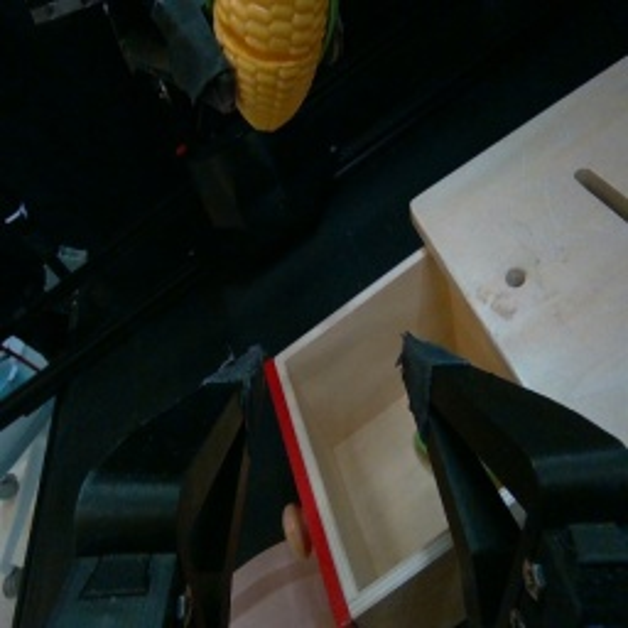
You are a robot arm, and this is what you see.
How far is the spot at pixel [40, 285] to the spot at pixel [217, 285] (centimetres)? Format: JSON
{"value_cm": 34.6}
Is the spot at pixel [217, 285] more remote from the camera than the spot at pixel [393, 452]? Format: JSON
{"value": true}
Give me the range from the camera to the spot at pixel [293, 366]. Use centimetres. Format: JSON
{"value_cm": 22.3}
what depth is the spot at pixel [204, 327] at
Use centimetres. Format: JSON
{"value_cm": 42.3}
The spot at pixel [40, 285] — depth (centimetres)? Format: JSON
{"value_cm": 59.3}
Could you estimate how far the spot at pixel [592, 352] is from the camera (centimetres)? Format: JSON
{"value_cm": 13.4}
